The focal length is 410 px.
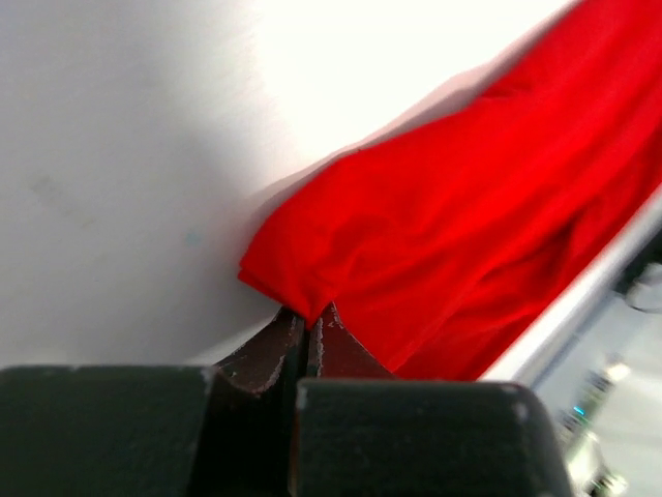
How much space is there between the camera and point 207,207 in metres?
0.11

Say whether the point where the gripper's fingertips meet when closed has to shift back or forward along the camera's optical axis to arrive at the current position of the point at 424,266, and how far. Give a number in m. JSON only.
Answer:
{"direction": "forward", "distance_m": 0.035}

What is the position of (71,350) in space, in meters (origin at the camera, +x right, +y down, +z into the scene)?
(-0.069, 0.027, 0.107)

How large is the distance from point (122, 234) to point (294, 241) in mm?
52

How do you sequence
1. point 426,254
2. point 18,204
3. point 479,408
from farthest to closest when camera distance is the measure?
point 426,254
point 18,204
point 479,408

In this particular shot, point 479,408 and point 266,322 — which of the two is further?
point 266,322

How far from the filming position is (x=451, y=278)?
0.19 meters

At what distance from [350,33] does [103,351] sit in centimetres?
11.5

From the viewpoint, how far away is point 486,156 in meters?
0.18

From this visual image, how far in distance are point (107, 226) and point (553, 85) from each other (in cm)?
19.2

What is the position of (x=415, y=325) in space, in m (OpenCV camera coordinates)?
(0.041, 0.036, 0.195)

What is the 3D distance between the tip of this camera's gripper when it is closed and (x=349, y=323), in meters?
0.03

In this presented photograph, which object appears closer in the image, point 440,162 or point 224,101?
point 224,101

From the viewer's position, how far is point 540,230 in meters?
0.23

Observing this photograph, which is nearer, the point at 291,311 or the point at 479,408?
the point at 479,408

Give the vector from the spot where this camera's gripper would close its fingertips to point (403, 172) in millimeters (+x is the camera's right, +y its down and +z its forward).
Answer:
(34, -48, 5)

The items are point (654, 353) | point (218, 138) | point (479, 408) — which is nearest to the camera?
point (479, 408)

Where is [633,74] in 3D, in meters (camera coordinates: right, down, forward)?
(0.169, -0.098, 0.222)

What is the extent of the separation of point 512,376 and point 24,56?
1.455ft

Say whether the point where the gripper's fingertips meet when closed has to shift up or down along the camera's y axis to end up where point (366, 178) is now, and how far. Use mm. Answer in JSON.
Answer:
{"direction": "up", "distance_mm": 44}

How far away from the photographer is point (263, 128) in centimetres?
11.3

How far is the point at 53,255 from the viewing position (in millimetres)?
94

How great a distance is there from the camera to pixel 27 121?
8.0cm

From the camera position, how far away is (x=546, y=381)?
53.6 centimetres

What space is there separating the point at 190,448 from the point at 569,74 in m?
0.22

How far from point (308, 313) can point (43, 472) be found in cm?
8.8

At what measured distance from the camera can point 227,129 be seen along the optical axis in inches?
4.20
